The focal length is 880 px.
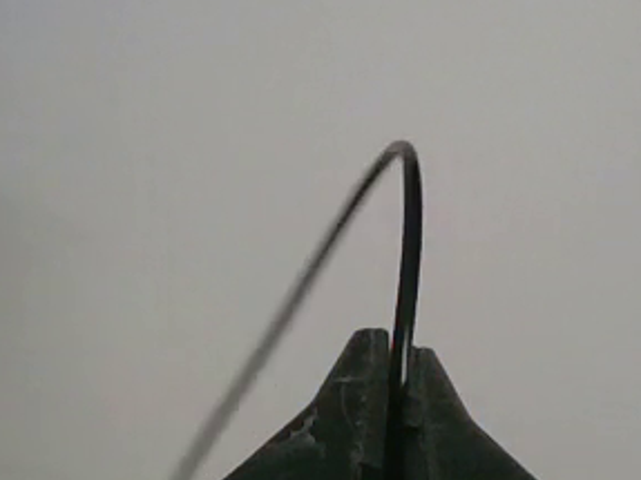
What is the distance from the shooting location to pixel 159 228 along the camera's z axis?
48.6 cm

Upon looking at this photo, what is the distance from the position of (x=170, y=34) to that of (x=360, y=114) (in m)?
0.109

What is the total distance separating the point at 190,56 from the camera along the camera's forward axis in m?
0.461

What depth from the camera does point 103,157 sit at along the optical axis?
1.536 feet

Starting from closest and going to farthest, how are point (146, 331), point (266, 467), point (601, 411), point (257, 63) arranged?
point (266, 467) < point (257, 63) < point (146, 331) < point (601, 411)

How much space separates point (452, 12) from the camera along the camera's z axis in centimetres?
47.6

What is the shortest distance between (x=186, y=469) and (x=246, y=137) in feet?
0.676

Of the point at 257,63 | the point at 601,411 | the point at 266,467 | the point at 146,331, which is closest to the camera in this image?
the point at 266,467

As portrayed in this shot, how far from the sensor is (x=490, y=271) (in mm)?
522

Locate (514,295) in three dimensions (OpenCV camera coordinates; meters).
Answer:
(0.120, 0.034, 0.530)

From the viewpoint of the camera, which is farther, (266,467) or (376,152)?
(376,152)

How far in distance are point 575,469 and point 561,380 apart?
2.91 inches

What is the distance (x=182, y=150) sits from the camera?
1.557 ft

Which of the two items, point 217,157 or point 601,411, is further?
point 601,411

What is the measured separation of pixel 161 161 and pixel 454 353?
0.211m

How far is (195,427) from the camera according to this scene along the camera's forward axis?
526 millimetres

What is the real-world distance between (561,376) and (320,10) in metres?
0.278

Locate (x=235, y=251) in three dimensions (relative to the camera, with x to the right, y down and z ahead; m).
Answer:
(-0.047, 0.006, 0.498)

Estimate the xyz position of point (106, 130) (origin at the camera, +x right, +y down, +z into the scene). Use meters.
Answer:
(-0.110, -0.057, 0.464)

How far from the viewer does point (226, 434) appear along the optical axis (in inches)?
20.93

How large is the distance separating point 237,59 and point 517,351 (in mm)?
247

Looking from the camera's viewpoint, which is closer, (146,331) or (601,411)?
(146,331)

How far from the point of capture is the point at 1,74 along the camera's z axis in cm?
44.5
